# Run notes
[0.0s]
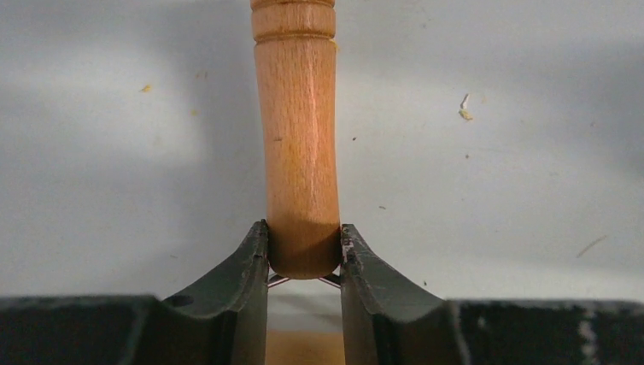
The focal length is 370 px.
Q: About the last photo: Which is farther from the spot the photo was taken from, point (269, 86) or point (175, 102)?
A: Point (175, 102).
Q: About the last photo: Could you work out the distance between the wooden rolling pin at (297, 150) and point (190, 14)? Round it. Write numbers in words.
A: Nine centimetres.
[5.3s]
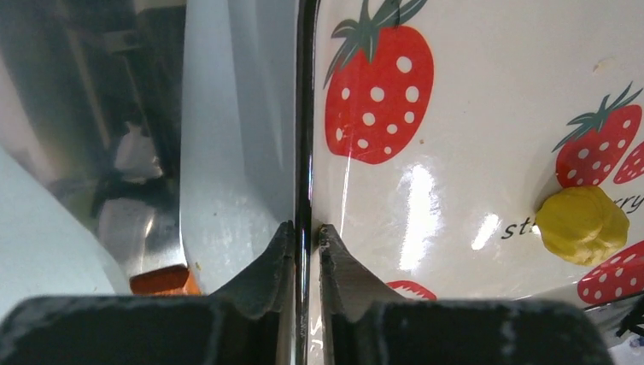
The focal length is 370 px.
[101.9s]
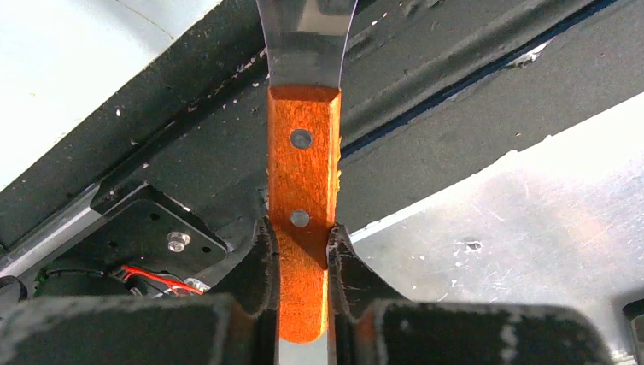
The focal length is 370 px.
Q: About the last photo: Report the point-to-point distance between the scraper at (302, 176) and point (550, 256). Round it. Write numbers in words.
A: Twenty-five centimetres.
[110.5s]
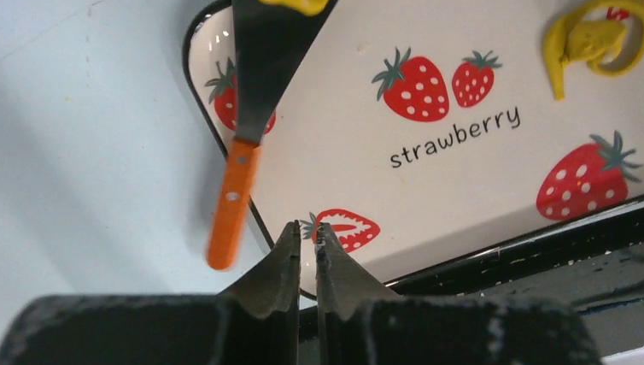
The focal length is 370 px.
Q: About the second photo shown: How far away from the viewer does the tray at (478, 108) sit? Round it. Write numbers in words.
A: Fifteen centimetres.
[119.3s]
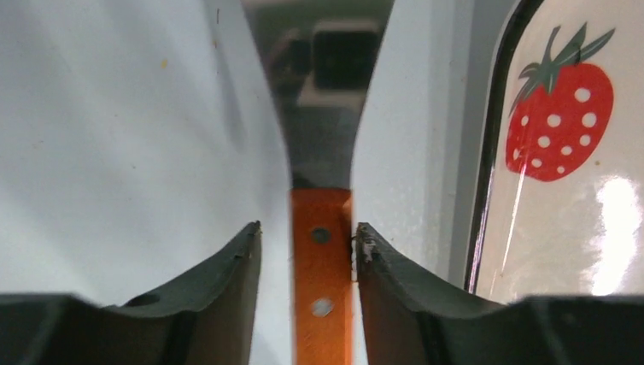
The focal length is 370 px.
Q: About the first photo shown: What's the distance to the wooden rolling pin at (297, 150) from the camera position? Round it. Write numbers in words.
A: Twelve centimetres.
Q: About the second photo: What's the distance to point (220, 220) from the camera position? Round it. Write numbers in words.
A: Fourteen centimetres.
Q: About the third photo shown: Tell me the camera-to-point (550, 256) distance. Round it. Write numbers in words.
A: Twenty-eight centimetres.
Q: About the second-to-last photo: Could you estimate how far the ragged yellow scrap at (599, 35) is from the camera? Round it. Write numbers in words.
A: Twenty-seven centimetres.
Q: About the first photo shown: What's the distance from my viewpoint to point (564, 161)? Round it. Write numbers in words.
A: Sixteen centimetres.
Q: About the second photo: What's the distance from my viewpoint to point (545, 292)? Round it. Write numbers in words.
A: Twenty-seven centimetres.
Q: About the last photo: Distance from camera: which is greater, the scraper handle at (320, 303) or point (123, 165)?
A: Point (123, 165).
